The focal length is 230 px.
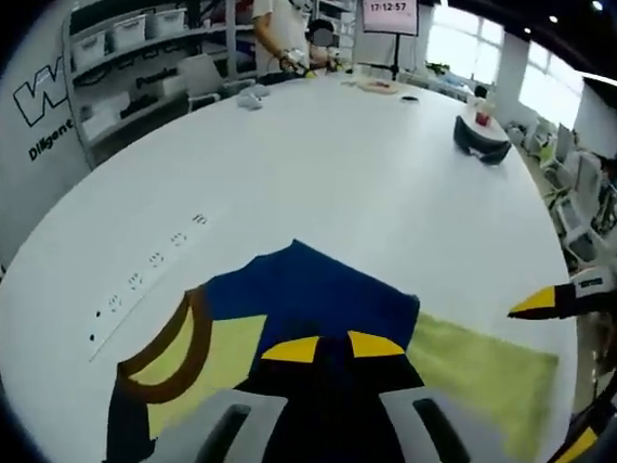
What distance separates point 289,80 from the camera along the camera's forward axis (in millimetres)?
1090

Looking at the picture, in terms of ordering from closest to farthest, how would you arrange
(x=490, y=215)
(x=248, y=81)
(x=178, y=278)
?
(x=178, y=278), (x=490, y=215), (x=248, y=81)

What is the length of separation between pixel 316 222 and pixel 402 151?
0.295 metres

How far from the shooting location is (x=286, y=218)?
297 mm

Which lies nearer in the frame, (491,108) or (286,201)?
(286,201)

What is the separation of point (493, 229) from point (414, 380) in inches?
13.60

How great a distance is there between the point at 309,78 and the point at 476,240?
129.3 centimetres

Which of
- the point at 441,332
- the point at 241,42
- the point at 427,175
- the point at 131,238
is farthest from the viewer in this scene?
the point at 241,42

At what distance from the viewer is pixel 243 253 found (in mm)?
257

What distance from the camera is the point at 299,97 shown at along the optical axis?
0.774 m

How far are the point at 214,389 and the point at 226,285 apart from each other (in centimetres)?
10.7

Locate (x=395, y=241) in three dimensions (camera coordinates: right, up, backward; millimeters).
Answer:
(107, -12, -268)

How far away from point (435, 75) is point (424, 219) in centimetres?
355.4

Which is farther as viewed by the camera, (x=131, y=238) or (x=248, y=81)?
(x=248, y=81)

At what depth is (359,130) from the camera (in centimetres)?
51.8

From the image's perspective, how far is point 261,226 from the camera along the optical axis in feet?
0.942

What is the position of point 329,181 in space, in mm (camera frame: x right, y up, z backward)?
(33, 78, -355)

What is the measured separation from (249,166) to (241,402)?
38.7 cm

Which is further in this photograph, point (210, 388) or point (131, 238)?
point (131, 238)

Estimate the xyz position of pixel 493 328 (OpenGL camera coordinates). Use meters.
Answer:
(0.202, -0.107, -0.175)

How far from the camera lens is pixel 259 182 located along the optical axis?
0.354 metres

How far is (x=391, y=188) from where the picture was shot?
34.5 centimetres

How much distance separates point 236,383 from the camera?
0.155 metres
